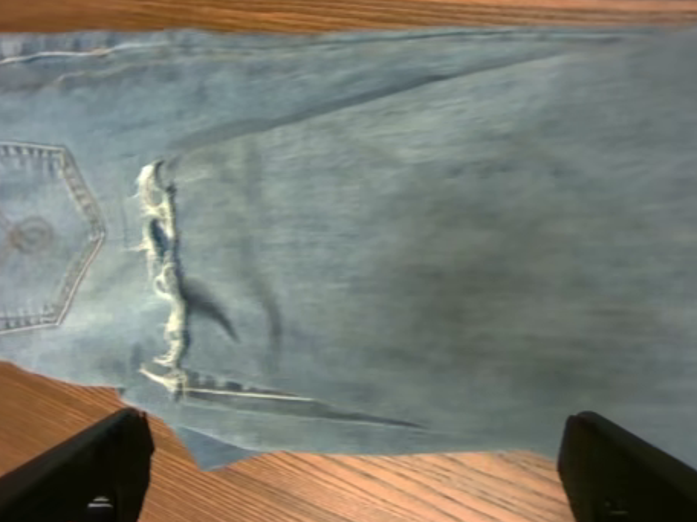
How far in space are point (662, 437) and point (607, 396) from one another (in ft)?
0.087

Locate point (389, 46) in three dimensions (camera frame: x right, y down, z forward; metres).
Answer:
(0.020, -0.107, 0.245)

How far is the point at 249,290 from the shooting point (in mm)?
271

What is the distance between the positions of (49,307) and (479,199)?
277mm

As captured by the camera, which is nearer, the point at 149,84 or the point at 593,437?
the point at 593,437

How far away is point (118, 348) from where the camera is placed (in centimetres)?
31.1

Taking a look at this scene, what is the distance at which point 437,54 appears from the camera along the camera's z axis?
0.778 ft

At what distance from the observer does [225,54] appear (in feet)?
0.916

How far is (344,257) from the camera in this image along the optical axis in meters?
0.256

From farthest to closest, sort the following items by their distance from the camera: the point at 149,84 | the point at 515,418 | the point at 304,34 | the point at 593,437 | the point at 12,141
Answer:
the point at 12,141 → the point at 149,84 → the point at 304,34 → the point at 515,418 → the point at 593,437

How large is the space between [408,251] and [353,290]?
35 mm

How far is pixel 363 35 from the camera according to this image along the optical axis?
0.250 m

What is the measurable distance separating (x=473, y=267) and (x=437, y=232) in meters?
0.024

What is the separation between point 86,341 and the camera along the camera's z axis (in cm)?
31.6

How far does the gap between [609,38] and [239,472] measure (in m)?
0.316

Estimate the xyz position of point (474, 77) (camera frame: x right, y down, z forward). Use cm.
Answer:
(5.9, -8.6, 22.9)

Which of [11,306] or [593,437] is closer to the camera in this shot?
[593,437]

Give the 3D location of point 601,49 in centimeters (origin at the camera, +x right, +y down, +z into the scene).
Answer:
(11.0, -9.2, 21.1)

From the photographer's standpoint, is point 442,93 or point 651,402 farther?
point 442,93

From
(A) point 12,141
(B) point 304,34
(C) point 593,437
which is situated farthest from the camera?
(A) point 12,141

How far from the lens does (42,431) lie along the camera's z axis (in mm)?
387

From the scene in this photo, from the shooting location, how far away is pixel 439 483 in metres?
0.269

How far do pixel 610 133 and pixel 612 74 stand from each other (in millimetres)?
25
